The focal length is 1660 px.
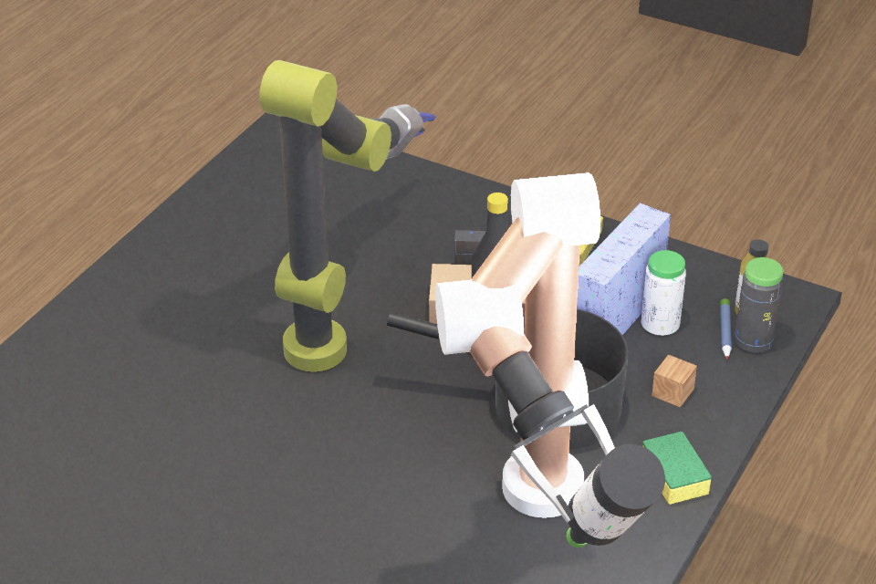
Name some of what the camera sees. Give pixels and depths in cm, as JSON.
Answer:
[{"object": "cube", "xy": [673, 380], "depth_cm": 254.1}, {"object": "bottle", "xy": [615, 495], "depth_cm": 187.6}]

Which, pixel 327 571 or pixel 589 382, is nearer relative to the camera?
pixel 327 571

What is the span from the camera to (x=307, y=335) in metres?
2.607

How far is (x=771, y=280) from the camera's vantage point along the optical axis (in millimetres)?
2562

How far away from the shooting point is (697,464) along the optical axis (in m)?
2.419

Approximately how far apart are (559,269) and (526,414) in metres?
0.213

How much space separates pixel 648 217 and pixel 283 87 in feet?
2.224

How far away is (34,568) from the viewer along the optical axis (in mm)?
2324

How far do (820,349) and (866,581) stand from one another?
733 mm

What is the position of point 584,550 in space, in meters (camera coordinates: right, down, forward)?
(0.206, 0.364, 2.343)

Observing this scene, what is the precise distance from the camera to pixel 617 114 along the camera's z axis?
15.890 feet

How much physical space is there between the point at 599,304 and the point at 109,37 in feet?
9.896

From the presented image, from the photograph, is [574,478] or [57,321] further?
[57,321]

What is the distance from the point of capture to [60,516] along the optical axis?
2.398 meters

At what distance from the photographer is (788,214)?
4468mm

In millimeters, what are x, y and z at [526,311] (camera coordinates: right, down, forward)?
(118, 26, 2208)

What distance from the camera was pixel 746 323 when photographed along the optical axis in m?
2.624

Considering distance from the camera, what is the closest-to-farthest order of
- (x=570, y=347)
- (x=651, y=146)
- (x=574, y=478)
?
(x=570, y=347)
(x=574, y=478)
(x=651, y=146)
